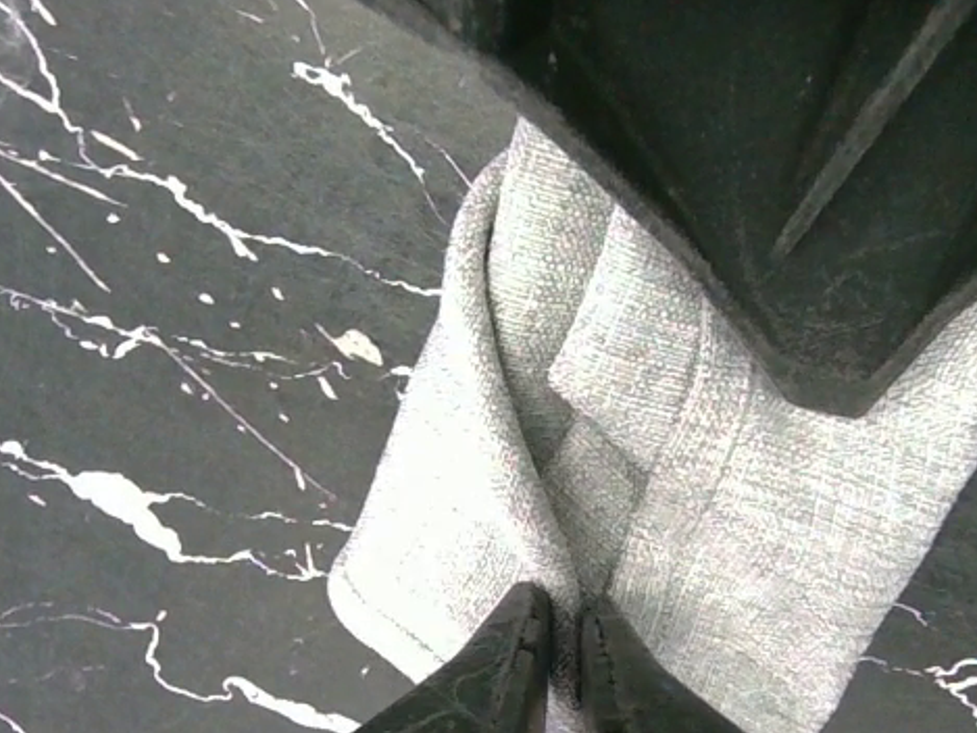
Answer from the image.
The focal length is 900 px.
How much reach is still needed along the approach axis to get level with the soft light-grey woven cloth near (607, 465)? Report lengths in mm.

20

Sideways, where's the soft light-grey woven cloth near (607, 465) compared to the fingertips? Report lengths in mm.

right: 8

